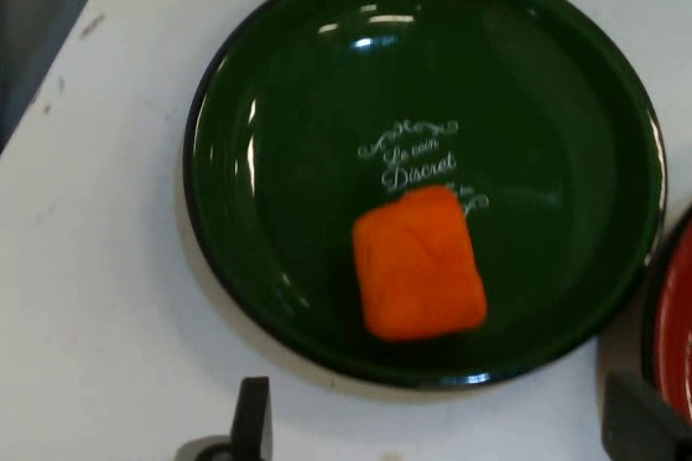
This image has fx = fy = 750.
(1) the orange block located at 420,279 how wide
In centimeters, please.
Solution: approx. 4.9 centimeters
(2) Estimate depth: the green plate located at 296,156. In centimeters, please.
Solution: approx. 38.7 centimeters
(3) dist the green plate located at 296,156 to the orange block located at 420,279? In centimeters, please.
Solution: approx. 11.2 centimeters
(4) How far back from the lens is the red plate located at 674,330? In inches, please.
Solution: approx. 12.3 inches
